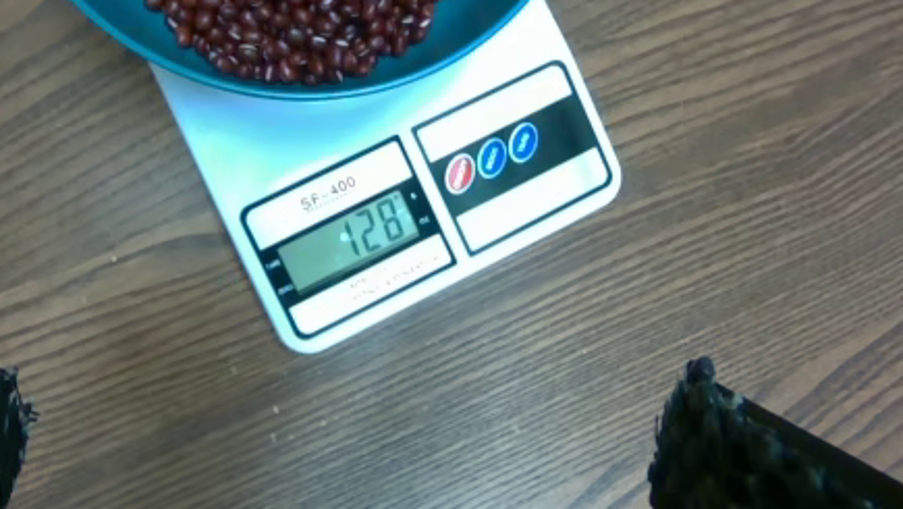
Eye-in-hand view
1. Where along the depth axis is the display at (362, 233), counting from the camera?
25.9cm.
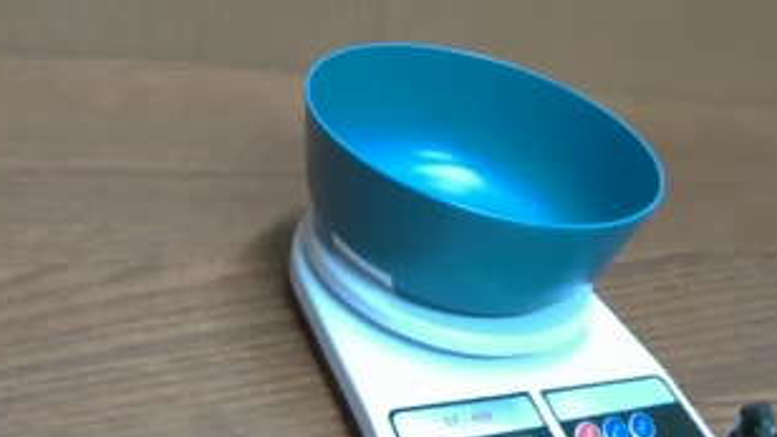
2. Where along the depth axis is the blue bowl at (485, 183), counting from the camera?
45.1cm.
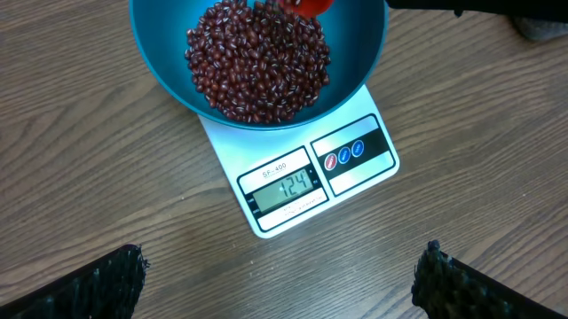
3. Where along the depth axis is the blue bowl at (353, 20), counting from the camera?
22.9cm.
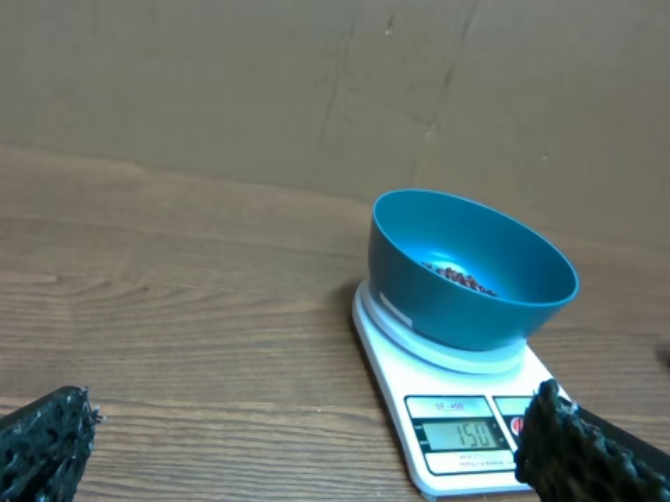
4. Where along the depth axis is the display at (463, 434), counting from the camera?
30.3cm.
